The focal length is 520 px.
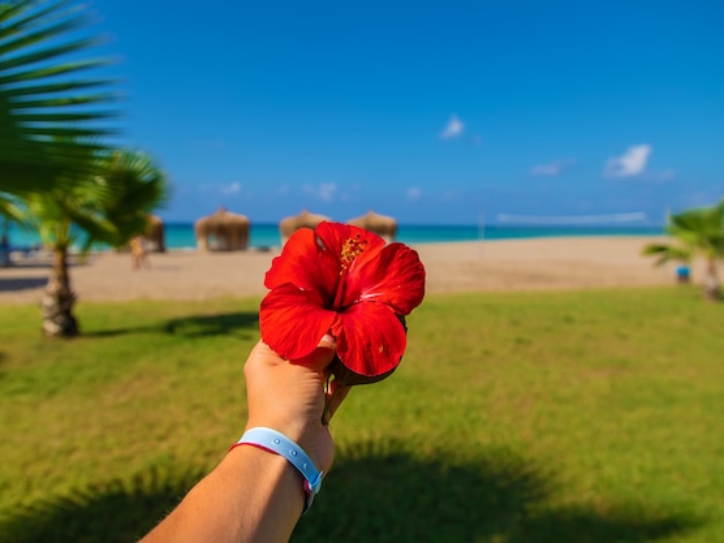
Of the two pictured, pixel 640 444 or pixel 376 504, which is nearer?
pixel 376 504

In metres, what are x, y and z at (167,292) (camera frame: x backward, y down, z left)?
(-11.07, 0.45, 4.18)

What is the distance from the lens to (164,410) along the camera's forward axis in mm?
4253

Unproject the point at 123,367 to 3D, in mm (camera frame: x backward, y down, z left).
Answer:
(-5298, 994, 2463)

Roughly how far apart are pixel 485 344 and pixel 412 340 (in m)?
0.90

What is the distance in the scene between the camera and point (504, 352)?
6.16m

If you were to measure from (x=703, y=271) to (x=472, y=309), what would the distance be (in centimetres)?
1296

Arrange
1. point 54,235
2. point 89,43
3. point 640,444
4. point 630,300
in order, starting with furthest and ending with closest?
point 630,300 → point 54,235 → point 640,444 → point 89,43

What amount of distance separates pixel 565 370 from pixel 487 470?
2.59m

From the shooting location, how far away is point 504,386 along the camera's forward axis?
503 centimetres

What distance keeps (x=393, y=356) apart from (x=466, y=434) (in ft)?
11.5

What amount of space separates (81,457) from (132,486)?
2.04 feet

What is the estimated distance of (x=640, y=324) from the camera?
309 inches

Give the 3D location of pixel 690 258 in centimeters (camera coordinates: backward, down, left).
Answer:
(-1114, -27, -692)

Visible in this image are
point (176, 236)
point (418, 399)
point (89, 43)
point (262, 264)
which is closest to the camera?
point (89, 43)

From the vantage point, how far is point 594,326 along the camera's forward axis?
7686mm

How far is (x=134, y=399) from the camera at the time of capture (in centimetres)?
448

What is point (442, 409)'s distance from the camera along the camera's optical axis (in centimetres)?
437

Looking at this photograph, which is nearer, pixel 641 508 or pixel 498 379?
pixel 641 508

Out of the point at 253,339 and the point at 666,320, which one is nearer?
the point at 253,339

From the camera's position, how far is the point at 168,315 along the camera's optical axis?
793cm

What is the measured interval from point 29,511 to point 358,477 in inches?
73.3

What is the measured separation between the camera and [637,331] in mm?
7413
